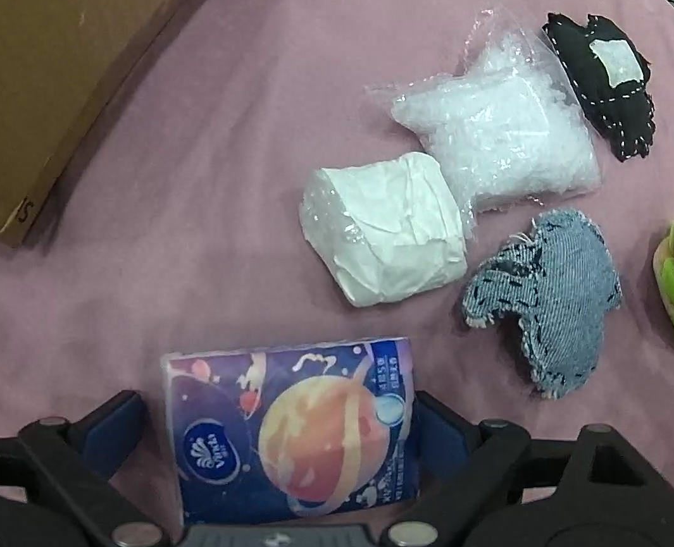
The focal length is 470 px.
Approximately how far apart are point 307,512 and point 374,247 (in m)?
0.071

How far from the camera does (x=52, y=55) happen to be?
0.101 meters

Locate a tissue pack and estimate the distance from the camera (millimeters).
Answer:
[290, 427], 108 millimeters

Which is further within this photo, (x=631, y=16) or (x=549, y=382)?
(x=631, y=16)

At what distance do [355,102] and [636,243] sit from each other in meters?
0.122

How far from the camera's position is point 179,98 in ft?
0.481

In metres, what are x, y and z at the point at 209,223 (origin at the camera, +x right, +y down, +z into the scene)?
(-0.038, -0.015, 0.138)

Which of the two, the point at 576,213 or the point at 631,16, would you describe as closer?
the point at 576,213

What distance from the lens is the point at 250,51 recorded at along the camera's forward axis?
6.08 inches

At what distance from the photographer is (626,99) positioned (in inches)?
6.30

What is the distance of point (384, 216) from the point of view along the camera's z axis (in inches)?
4.97

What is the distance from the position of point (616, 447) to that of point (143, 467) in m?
0.125

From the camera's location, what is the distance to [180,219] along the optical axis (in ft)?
0.449

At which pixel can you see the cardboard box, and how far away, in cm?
(28, 73), 9.5 cm

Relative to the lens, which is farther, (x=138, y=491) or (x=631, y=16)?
(x=631, y=16)

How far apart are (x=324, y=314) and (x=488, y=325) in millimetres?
52

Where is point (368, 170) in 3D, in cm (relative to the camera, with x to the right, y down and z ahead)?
(0.9, -2.9, 13.2)

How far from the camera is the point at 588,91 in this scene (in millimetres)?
161

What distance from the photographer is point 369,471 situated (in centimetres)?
11.2
